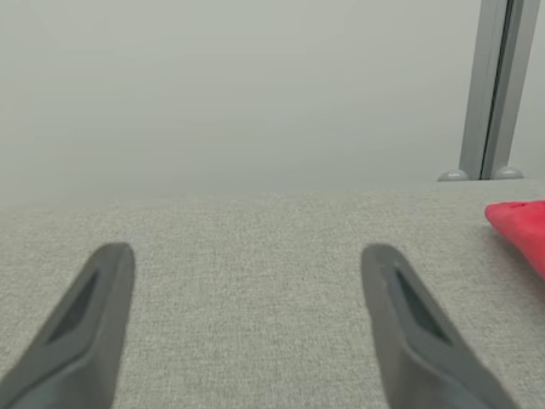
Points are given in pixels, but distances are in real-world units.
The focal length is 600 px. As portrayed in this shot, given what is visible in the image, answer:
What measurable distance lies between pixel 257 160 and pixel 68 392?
675 millimetres

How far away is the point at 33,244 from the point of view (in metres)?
0.39

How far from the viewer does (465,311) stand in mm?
298

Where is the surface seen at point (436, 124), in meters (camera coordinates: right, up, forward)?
(0.200, 0.097, 0.730)

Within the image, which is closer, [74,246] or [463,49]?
[74,246]

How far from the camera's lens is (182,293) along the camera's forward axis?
325 mm

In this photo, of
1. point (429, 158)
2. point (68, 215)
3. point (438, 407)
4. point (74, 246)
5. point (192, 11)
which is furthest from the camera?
point (429, 158)

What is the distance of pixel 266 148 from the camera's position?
73.9 cm

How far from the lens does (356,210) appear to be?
41.2cm

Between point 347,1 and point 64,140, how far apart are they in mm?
373

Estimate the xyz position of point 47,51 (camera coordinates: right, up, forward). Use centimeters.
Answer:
(-25.6, 17.4, 67.6)

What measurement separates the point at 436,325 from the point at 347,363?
191 millimetres

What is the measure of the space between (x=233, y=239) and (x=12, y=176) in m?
0.48

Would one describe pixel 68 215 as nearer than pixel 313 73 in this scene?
Yes

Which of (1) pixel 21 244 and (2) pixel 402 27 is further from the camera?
(2) pixel 402 27

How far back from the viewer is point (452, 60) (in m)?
0.69

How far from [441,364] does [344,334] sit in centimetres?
21.3

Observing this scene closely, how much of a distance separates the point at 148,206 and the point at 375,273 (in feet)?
1.16

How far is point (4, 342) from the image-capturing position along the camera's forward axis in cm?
29.3

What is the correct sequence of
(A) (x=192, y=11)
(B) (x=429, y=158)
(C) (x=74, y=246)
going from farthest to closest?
1. (B) (x=429, y=158)
2. (A) (x=192, y=11)
3. (C) (x=74, y=246)

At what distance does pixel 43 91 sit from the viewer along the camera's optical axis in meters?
0.70

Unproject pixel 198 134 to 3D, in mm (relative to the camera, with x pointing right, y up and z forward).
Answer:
(-91, 85, 728)

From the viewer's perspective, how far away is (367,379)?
259 mm
